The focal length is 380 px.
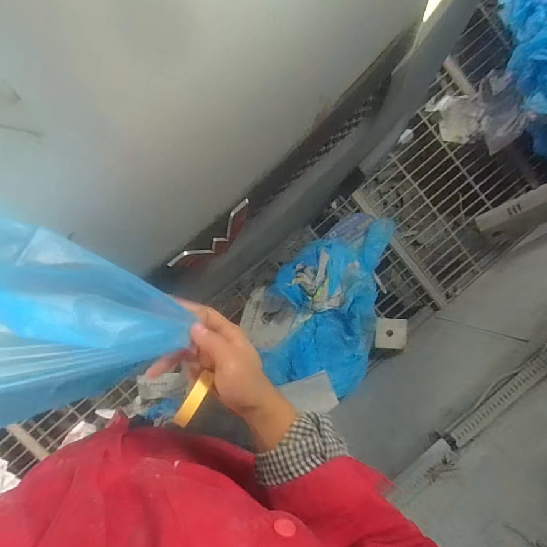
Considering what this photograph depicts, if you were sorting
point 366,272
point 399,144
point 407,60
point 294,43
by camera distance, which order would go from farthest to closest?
1. point 399,144
2. point 366,272
3. point 407,60
4. point 294,43

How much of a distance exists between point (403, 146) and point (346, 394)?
3.122 ft

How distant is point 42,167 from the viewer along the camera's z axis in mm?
449

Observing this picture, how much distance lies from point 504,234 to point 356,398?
857 millimetres

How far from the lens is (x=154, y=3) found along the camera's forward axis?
0.463m

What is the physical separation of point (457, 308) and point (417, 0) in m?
1.013

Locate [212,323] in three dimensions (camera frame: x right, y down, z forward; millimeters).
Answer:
(-63, 56, 401)

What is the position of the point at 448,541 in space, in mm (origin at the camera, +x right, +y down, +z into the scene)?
(306, 467, 588)

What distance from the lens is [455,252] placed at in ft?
4.627

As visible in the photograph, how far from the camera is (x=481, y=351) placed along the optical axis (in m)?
0.912

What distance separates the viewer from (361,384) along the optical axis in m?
1.311

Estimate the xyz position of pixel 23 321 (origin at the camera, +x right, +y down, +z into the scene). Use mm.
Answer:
(-192, 40, 301)

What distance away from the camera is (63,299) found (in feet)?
1.044

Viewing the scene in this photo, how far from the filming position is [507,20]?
1.274 meters

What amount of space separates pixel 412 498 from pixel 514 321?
0.540 m

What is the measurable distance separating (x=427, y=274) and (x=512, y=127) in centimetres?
57.9

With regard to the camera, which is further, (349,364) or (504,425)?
(349,364)

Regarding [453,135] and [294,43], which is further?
[453,135]

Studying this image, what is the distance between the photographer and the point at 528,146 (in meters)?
1.328

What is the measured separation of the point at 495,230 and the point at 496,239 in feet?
0.568

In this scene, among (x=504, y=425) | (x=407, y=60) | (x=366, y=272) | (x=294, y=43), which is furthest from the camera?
(x=366, y=272)

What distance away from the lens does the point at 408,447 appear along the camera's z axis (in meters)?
0.806

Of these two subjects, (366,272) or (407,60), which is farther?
(366,272)
